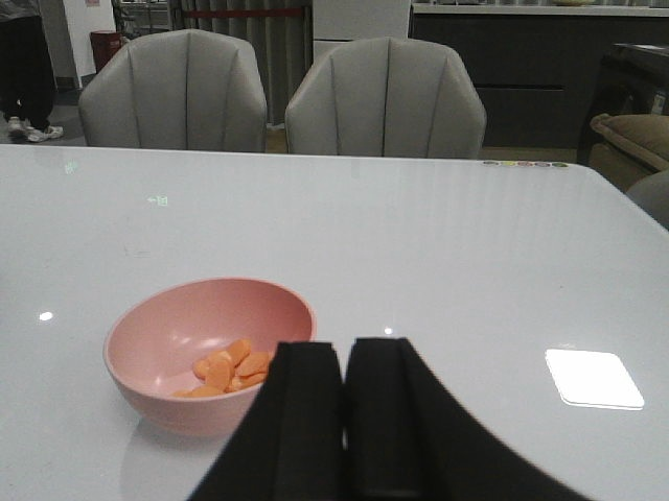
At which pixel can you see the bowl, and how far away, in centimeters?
(179, 360), 38.5 cm
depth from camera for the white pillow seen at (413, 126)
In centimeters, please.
No white pillow visible
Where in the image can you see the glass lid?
Glass lid not visible
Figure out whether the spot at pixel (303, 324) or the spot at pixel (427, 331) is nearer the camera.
spot at pixel (303, 324)
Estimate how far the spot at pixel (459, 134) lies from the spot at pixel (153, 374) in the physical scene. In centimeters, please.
101.1
